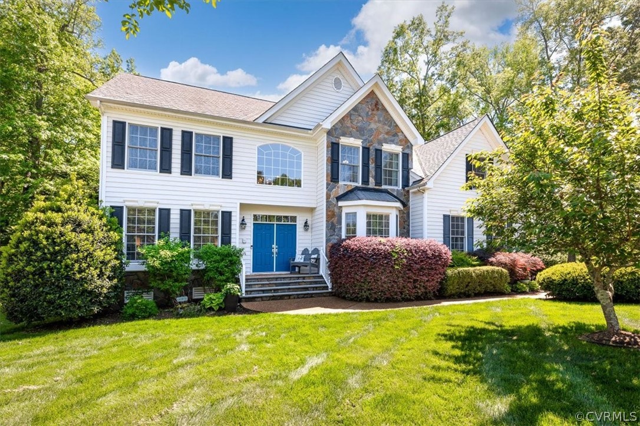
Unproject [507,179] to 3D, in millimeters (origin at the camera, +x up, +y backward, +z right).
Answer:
(626, -5750, 3484)

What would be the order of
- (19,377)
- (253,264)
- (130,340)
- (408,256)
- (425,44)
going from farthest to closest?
1. (425,44)
2. (253,264)
3. (408,256)
4. (130,340)
5. (19,377)

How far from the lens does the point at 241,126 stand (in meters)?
11.4

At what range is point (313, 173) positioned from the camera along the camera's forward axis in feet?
41.3

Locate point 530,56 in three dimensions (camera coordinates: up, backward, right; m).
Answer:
(10.00, -19.77, 13.49)

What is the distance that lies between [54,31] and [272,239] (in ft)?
41.6

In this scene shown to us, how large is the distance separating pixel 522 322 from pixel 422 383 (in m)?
4.12

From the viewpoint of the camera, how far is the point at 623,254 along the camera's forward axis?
5.10 m

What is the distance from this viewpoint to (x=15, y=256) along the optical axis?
6.99 m

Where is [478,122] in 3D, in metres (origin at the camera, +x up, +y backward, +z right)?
(4.09, -14.02, 7.21)

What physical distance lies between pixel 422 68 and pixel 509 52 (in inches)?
234

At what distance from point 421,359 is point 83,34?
74.2 ft

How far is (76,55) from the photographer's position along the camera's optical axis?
1522 cm

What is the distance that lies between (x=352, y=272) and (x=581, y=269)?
6841 mm

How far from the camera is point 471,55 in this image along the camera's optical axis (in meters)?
22.2

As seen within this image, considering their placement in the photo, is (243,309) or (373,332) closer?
(373,332)

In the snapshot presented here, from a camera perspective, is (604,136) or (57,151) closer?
(604,136)

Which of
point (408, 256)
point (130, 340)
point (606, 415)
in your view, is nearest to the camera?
point (606, 415)

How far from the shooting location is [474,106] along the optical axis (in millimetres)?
24422

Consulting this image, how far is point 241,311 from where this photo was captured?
8.66 metres

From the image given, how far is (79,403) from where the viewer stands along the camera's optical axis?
3.52 m

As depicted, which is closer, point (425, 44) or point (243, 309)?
point (243, 309)

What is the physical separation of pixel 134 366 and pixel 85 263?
4144 mm
